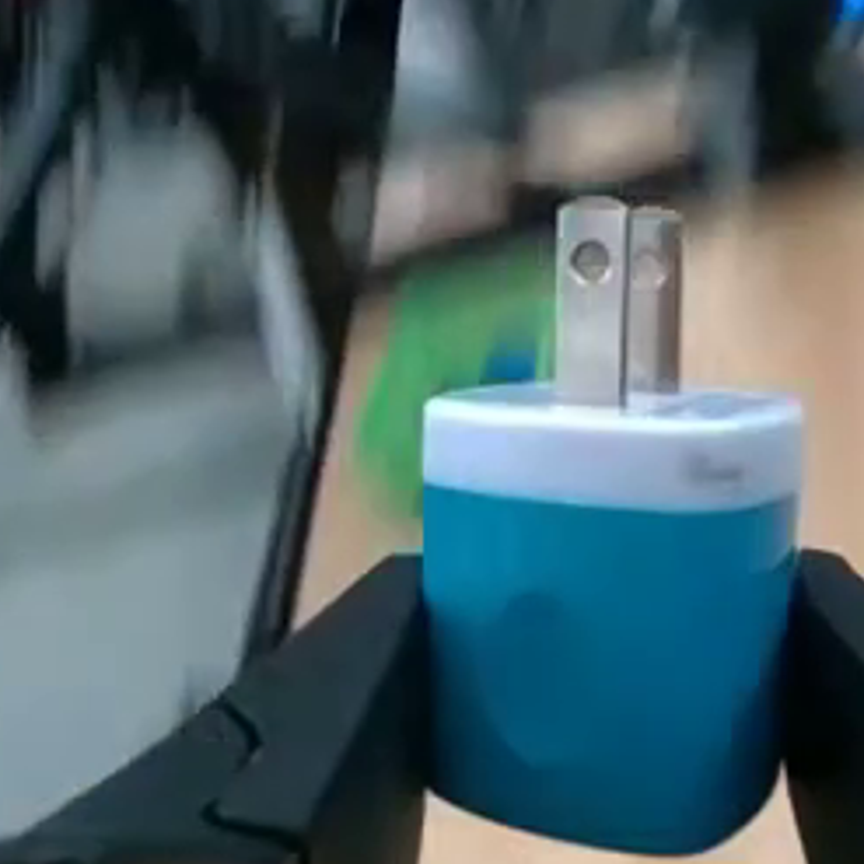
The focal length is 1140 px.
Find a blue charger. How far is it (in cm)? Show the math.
Position in the image: (613, 484)
Opposite edges: (593, 846), (623, 206)
Size in the image = sqrt((623 - 593)^2 + (846 - 206)^2) = 641 px
True size ≈ 5.2 cm
Depth = focal length * true size / size in the image = 1140 * 5.2 / 641 = 9.2 cm
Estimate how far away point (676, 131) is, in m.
0.87
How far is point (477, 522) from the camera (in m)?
0.09
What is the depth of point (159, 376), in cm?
91.3
